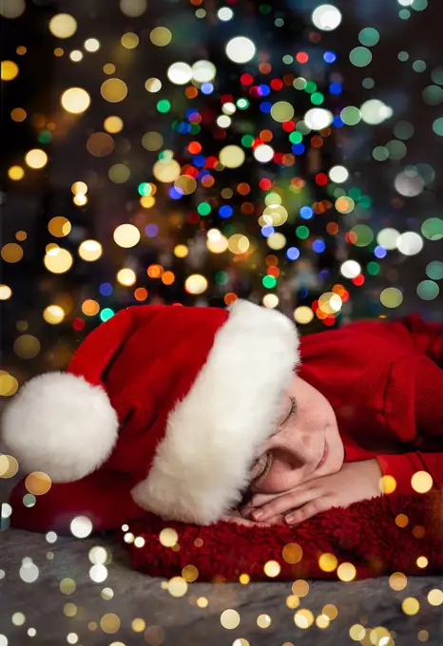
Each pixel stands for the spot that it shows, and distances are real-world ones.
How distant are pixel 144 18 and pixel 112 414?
3.67 ft

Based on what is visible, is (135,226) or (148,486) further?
(135,226)

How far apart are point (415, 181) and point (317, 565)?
2.97 feet

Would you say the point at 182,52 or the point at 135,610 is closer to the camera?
the point at 135,610

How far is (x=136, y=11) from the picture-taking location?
1.46 m

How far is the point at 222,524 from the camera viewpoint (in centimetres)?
74

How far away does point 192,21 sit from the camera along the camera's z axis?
141 centimetres

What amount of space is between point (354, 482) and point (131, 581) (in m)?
0.31

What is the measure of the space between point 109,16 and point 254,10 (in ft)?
1.18

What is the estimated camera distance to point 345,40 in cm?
135

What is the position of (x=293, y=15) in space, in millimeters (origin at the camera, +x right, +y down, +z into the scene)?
(158, -675, 1354)

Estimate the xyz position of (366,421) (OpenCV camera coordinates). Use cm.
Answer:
(22, 15, 92)

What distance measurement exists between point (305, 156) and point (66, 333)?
75cm

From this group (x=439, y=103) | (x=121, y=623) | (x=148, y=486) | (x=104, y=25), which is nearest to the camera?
(x=121, y=623)

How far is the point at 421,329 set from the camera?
114cm

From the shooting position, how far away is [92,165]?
1.61m

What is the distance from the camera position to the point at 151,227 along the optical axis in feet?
4.80

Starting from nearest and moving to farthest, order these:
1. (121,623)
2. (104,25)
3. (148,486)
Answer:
(121,623) < (148,486) < (104,25)

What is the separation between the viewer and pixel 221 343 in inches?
30.5

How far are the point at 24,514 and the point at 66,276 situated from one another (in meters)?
0.84

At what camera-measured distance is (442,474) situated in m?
0.79

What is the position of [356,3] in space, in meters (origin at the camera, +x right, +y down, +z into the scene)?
(0.29, -0.68, 1.32)
